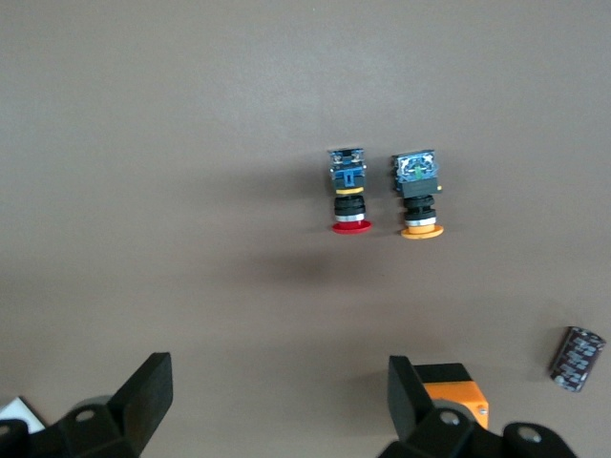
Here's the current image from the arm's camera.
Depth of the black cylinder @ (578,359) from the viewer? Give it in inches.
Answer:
Close to 14.9 in.
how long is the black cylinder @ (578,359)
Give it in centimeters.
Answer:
Maybe 6.5 cm.
